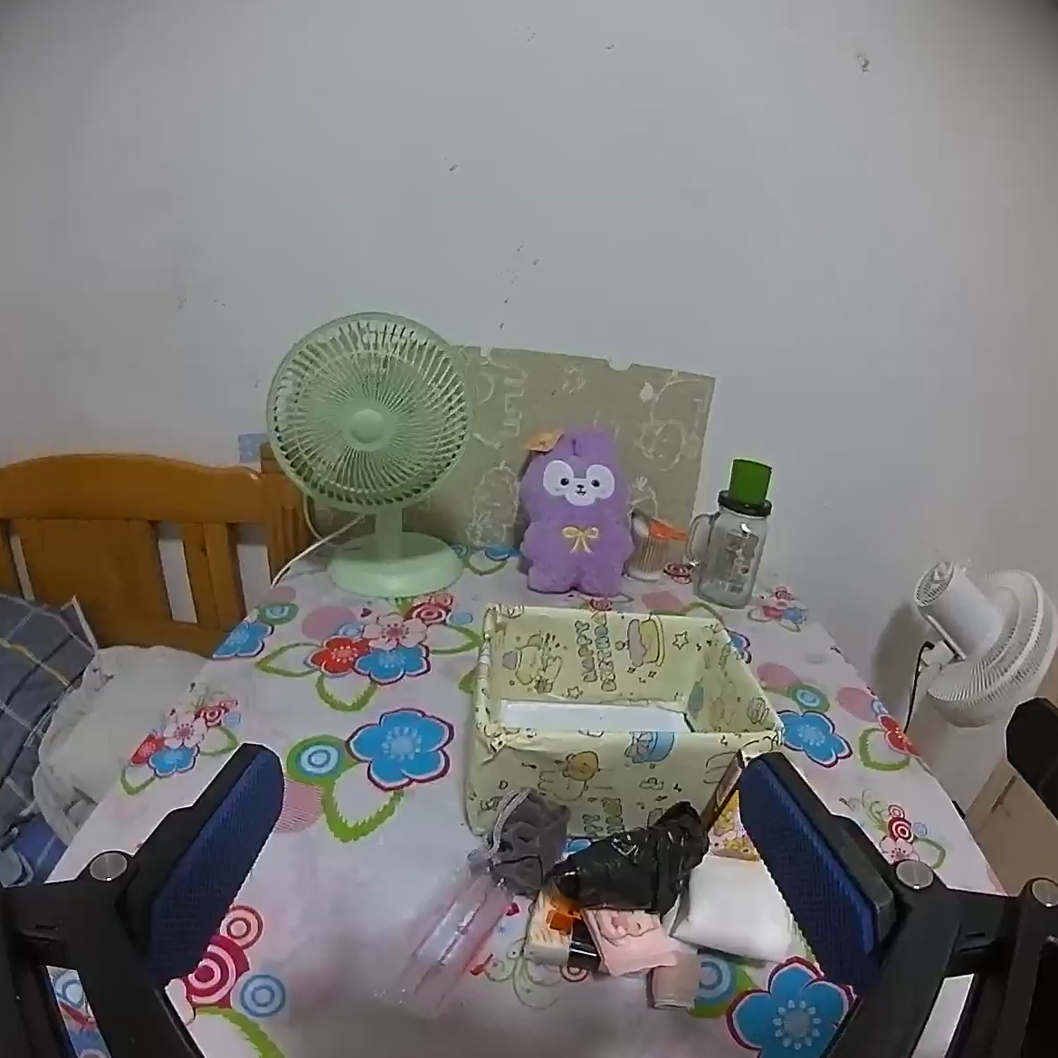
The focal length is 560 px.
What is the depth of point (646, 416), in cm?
73.1
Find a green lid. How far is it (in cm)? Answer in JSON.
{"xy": [748, 474], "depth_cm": 63.0}
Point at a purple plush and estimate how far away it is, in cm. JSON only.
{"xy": [572, 490], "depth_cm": 67.9}
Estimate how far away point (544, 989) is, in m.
0.25
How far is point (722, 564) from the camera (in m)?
0.68
